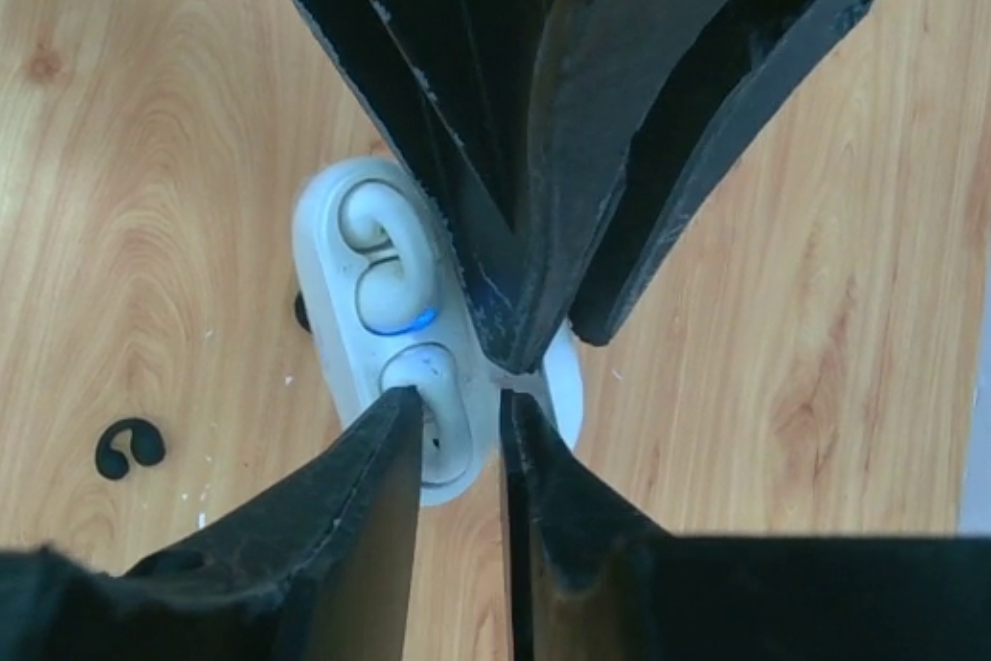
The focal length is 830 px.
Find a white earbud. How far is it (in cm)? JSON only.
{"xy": [380, 228], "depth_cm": 14.5}
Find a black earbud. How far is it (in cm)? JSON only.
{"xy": [148, 451], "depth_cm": 34.0}
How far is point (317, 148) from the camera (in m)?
0.38
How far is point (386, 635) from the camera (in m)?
0.12
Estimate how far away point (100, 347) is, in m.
0.34
